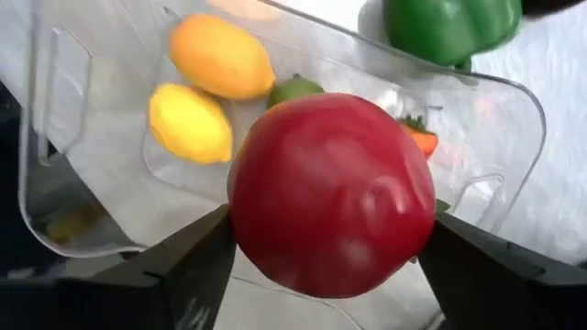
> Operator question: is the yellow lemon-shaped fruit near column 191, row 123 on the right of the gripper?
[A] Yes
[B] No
[B]
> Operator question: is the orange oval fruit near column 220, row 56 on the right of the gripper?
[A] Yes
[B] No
[B]
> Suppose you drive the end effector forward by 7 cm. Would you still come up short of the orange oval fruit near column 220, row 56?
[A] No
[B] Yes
[B]
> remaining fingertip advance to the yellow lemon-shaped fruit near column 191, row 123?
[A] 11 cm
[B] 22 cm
[A]
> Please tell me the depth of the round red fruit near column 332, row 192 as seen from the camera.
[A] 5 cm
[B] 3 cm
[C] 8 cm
[C]
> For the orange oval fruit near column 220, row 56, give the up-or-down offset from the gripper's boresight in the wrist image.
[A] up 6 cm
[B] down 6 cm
[A]
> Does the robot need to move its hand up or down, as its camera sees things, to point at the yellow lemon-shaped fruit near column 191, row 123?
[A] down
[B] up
[B]
